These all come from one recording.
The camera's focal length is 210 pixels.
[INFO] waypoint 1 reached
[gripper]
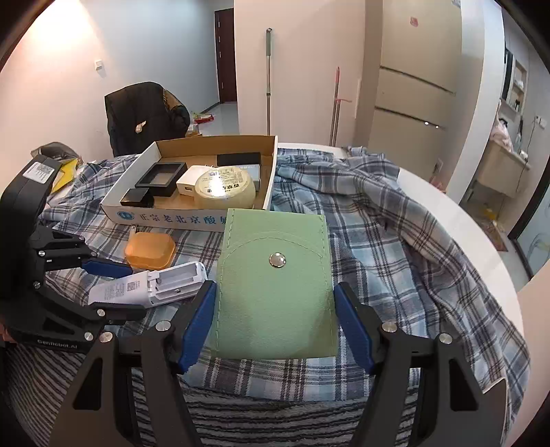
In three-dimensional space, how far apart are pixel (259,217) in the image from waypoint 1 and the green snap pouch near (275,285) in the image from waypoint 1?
5 cm

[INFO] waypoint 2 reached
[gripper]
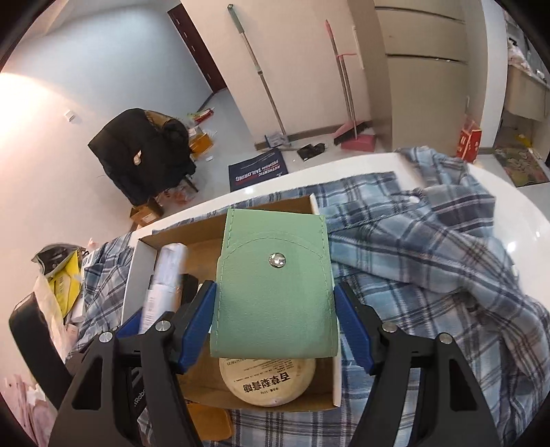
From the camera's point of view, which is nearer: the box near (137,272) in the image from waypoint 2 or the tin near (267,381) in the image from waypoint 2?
the tin

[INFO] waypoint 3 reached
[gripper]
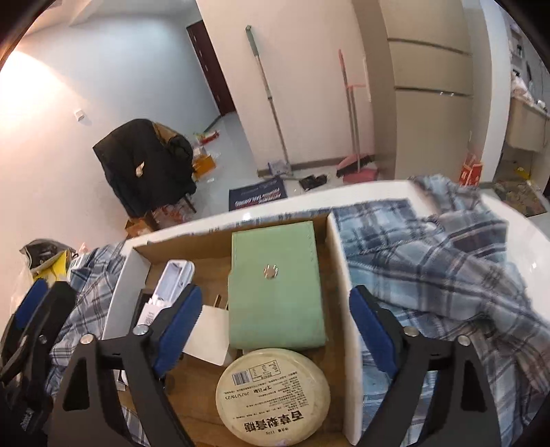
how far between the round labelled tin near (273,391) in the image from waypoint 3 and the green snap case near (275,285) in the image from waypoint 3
8 cm

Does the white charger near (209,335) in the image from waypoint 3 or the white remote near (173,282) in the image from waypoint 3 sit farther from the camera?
the white remote

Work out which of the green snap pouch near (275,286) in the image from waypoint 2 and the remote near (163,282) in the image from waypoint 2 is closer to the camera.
the green snap pouch

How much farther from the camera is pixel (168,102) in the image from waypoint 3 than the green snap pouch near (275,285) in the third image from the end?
217 cm

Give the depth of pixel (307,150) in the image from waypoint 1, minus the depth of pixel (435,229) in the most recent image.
23 cm

